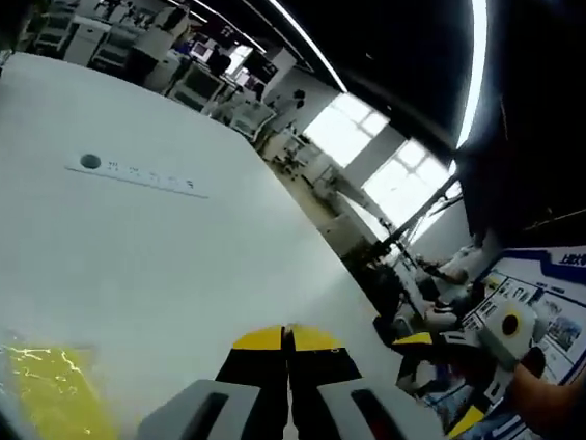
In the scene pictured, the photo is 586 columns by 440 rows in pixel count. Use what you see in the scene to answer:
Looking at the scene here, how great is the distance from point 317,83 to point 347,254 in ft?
16.618

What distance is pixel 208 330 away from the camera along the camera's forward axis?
222mm

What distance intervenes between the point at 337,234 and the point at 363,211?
1.597ft

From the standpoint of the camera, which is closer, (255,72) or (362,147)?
(255,72)

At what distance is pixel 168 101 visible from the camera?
675 mm

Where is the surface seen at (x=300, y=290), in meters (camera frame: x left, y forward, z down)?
(-0.015, 0.425, 0.140)

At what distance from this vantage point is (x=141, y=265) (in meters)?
0.213

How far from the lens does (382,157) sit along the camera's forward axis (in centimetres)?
457.0

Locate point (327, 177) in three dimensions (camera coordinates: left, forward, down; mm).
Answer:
(-775, 4873, -950)

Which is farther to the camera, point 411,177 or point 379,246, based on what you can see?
point 411,177

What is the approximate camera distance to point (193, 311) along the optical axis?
22.5cm

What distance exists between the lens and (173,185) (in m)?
0.369

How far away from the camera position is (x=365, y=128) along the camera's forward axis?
4782 millimetres

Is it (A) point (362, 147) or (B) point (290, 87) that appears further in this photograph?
(B) point (290, 87)

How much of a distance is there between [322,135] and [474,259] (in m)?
4.634

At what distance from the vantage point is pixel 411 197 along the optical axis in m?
4.225

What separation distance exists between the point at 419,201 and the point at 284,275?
4625 mm
